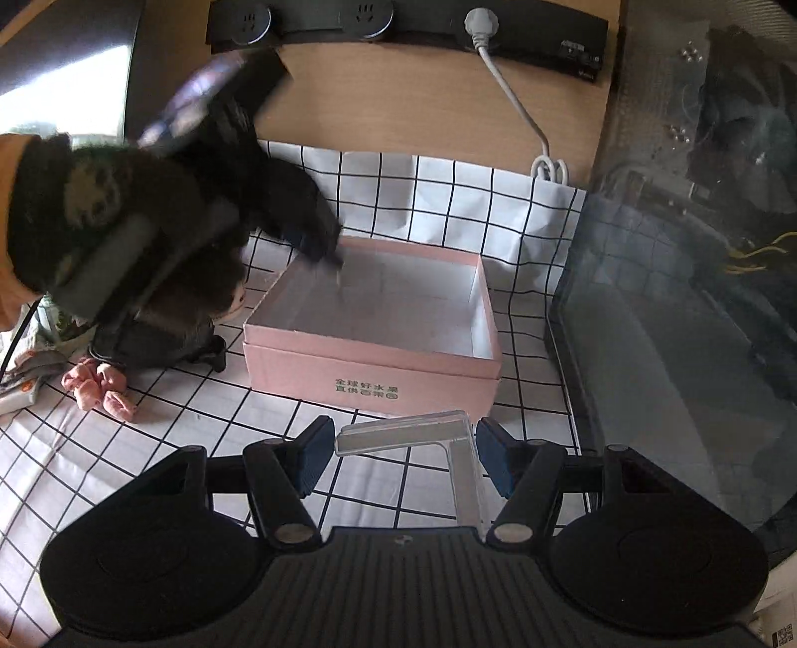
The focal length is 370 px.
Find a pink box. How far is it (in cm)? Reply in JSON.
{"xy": [405, 338], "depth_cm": 37.9}
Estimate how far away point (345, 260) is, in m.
0.423
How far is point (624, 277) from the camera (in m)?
0.258
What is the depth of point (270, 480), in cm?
7.3
